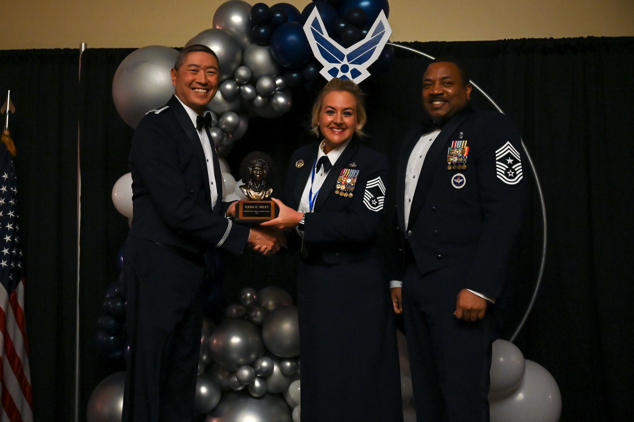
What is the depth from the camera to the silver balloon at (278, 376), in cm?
309.0
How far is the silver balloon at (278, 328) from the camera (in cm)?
300.0
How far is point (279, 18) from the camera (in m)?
3.242
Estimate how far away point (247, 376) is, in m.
2.996
